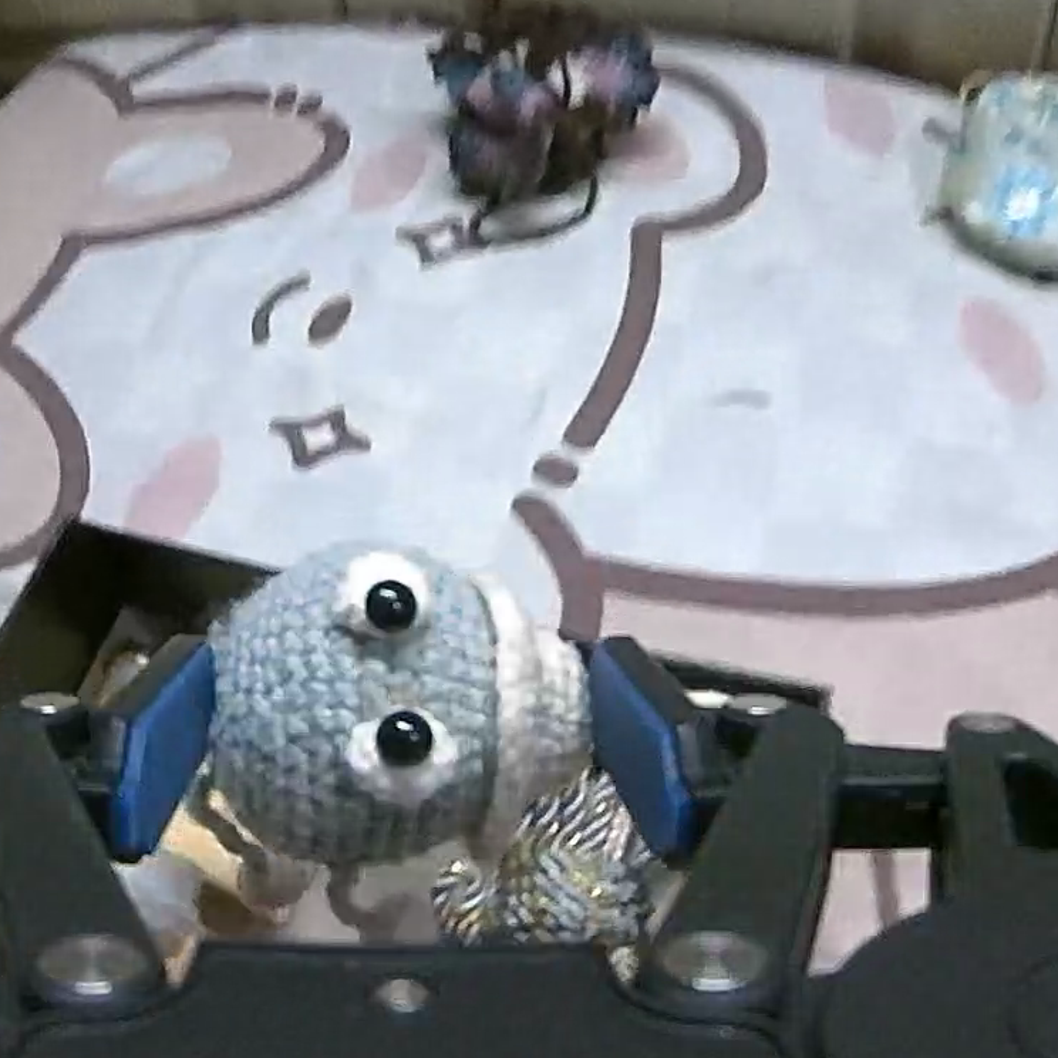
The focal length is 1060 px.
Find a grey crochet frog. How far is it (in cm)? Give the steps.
Position in the image: (391, 711)
Edge pixels: (400, 549), (400, 859)
Size in the image = 859 - 549 = 310 px
Actual size ≈ 3.9 cm
Depth = focal length · actual size / size in the image = 1060 · 3.9 / 310 = 13.3 cm
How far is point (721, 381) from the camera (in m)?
0.342
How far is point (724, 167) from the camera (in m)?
0.407
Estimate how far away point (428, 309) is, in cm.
38.4
